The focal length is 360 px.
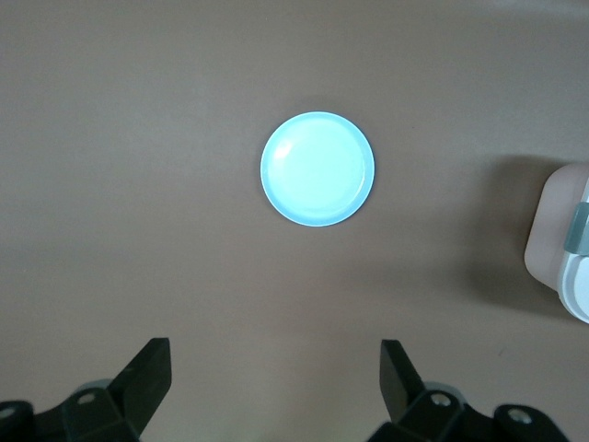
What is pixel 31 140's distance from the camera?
0.626 meters

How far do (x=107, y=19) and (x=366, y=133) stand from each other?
1.550ft

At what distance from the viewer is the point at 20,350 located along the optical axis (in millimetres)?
686

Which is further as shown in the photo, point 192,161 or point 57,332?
point 57,332

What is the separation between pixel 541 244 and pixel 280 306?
16.98 inches

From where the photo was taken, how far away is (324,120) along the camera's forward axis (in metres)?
0.577

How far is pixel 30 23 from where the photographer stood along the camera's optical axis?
23.55 inches

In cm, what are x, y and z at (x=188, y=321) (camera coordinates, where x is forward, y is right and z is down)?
(65.6, -20.1, 17.8)

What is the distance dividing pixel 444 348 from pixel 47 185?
768 millimetres

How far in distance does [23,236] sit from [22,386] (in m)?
0.301

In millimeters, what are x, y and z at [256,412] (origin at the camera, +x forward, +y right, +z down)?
(673, -78, 355)

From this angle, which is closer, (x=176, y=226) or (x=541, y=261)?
(x=541, y=261)

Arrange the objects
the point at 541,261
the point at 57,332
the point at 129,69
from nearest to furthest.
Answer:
the point at 541,261 < the point at 129,69 < the point at 57,332

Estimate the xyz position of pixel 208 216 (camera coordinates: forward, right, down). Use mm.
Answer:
(625, -156, -14)

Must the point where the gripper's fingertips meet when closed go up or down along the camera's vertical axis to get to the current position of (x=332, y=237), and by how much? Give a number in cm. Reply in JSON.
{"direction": "up", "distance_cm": 4.1}

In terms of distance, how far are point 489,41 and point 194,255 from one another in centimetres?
60.0

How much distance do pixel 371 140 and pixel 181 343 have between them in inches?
19.64

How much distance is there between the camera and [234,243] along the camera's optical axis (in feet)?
2.064

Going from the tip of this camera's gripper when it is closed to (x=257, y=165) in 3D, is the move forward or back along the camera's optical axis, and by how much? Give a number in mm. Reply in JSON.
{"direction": "forward", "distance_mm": 443}

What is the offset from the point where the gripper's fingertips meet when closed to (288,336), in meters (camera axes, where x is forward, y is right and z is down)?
(0.483, -0.006, 0.140)

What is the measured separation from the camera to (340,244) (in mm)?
617

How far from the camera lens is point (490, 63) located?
561 millimetres

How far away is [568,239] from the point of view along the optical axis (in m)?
0.449

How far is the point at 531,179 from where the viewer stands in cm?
58.1

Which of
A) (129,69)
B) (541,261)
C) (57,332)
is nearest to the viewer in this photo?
(541,261)

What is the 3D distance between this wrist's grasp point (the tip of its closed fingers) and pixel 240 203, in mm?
473

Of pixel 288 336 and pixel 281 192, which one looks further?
pixel 288 336
